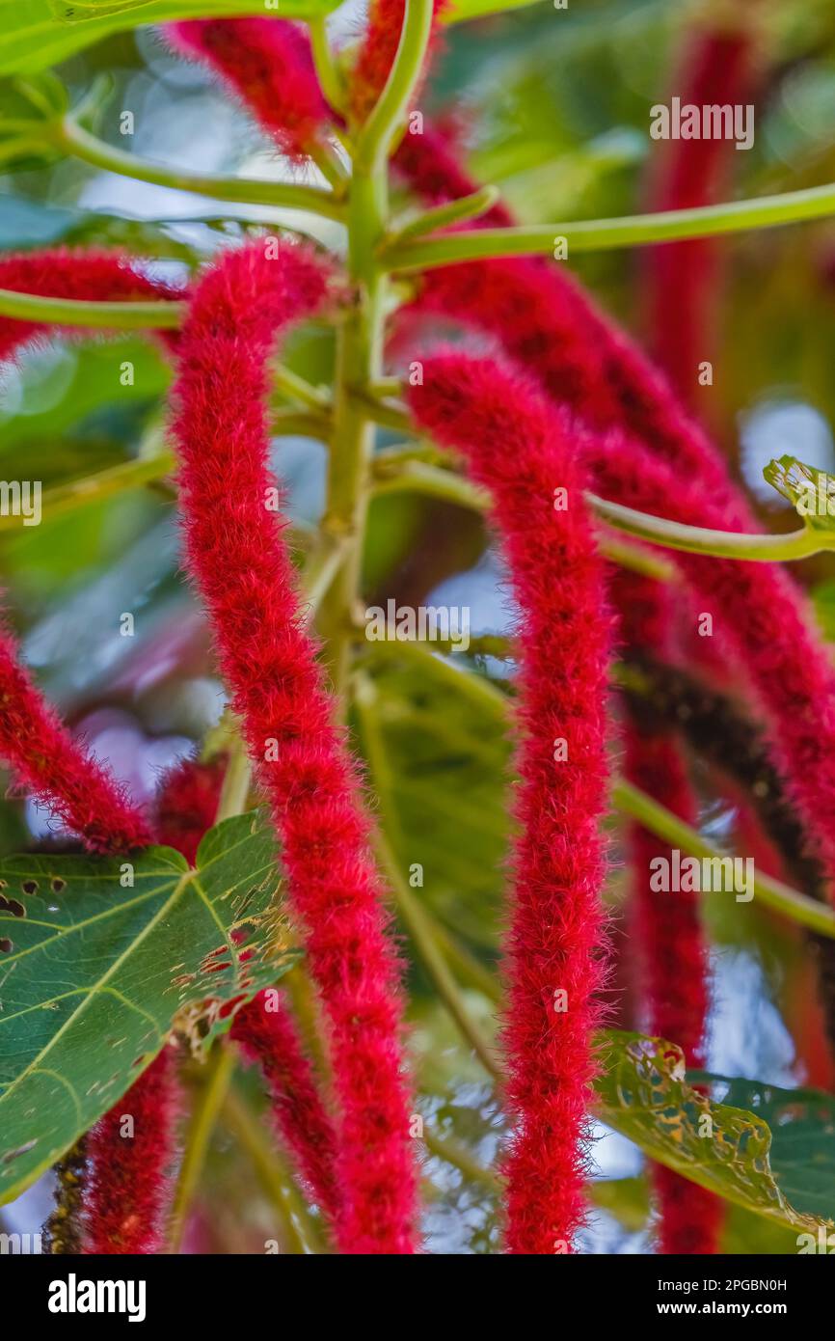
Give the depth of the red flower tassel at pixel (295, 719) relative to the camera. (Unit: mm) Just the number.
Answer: 483
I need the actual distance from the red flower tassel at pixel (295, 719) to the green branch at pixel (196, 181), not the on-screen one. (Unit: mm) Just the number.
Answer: 212
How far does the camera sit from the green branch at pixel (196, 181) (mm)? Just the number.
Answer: 627
